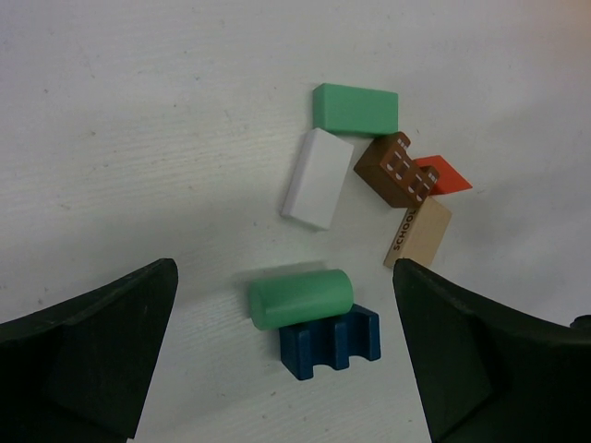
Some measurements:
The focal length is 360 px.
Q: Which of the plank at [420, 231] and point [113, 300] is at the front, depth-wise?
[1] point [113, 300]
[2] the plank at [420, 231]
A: 1
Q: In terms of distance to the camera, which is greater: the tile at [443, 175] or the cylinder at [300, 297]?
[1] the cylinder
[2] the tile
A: 2
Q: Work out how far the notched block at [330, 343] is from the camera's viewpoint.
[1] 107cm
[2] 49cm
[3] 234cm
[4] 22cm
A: 4
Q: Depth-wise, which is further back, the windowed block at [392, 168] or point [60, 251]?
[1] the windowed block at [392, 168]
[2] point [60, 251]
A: 1
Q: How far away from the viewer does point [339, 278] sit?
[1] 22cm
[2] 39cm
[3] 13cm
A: 1
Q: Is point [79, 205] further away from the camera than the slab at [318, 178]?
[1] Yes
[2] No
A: 2
